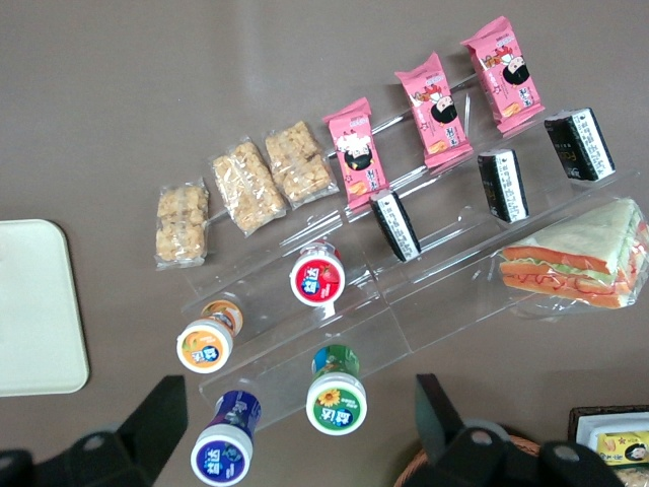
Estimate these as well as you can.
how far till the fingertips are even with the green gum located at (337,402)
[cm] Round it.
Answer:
18 cm
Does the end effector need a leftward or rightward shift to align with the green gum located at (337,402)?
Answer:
Right
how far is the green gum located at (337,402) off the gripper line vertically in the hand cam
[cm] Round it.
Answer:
Down 11 cm
